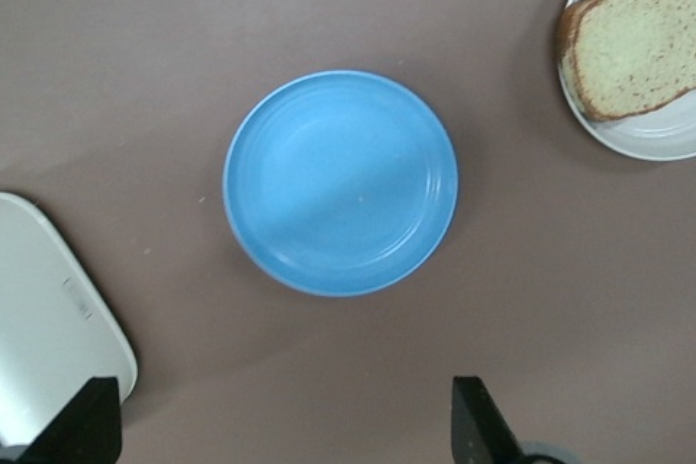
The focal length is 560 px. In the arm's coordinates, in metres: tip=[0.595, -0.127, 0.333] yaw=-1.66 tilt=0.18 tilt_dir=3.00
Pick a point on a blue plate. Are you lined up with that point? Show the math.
Blue plate: at (340, 180)
Where the gripper would land: (314, 143)
Error right in the image ≈ 0.021 m
Error up in the image ≈ -0.034 m
Image right, in the arm's axes = (cos(yaw), sin(yaw)) = (cos(-1.66), sin(-1.66)) = (-0.089, -0.996)
Image up, in the arm's axes = (-sin(yaw), cos(yaw)) = (0.996, -0.089)
Move = error right * image right + error up * image up = 0.021 * (-0.089, -0.996) + (-0.034) * (0.996, -0.089) = (-0.036, -0.018) m
Goal = tip + move = (0.595, -0.127) + (-0.036, -0.018) = (0.559, -0.145) m
Distance to move = sqrt((-0.036)^2 + (-0.018)^2) = 0.040 m
Lined up (within 0.02 m)? 0.040 >= 0.02, so no
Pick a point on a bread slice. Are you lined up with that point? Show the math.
Bread slice: at (643, 42)
Where the gripper would land: (314, 143)
Error right in the image ≈ 0.265 m
Error up in the image ≈ 0.081 m
Image right, in the arm's axes = (cos(yaw), sin(yaw)) = (cos(-1.66), sin(-1.66)) = (-0.089, -0.996)
Image up, in the arm's axes = (-sin(yaw), cos(yaw)) = (0.996, -0.089)
Move = error right * image right + error up * image up = 0.265 * (-0.089, -0.996) + 0.081 * (0.996, -0.089) = (0.057, -0.271) m
Goal = tip + move = (0.595, -0.127) + (0.057, -0.271) = (0.652, -0.398) m
Distance to move = sqrt(0.057^2 + (-0.271)^2) = 0.277 m
Lined up (within 0.02 m)? 0.277 >= 0.02, so no
